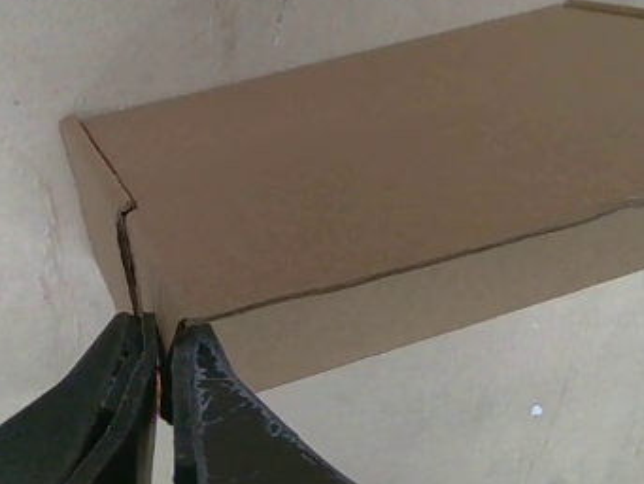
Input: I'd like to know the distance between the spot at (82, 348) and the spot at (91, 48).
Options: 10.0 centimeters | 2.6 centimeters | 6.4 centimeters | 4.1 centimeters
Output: 10.0 centimeters
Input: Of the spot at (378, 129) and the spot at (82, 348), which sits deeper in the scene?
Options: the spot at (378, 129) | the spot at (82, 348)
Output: the spot at (82, 348)
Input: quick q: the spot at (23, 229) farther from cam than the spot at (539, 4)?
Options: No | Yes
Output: No
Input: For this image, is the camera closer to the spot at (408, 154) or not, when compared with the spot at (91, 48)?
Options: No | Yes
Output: Yes
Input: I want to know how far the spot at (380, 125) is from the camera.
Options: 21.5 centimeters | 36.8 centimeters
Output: 21.5 centimeters
